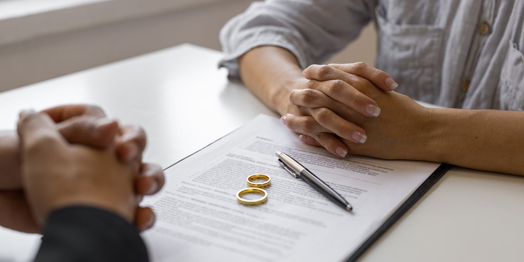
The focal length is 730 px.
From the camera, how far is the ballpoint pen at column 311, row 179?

Its depth is about 713 millimeters.

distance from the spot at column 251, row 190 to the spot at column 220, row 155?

Somewhere around 91 millimeters.

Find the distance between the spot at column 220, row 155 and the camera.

Approximately 781 millimeters.

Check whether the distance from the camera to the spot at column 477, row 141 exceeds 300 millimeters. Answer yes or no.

Yes.

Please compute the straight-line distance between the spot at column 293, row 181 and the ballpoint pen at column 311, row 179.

I'd say 21 millimeters.

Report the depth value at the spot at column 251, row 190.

About 703 millimeters from the camera.

